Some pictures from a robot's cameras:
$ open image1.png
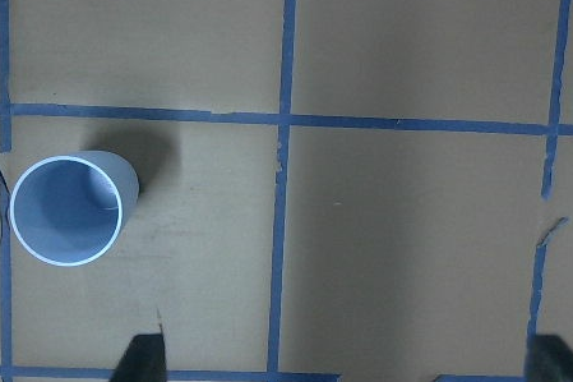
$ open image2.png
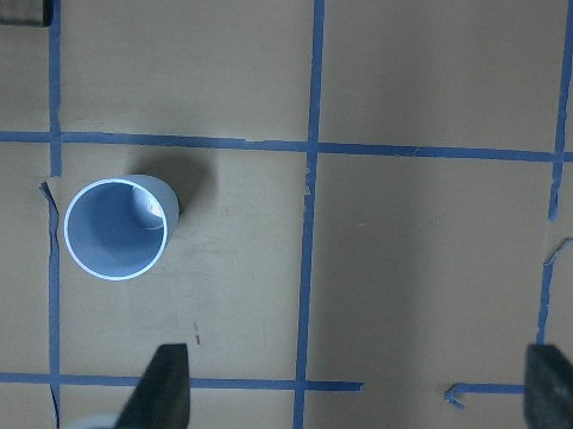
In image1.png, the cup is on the left.
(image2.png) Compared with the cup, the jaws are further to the right in the image.
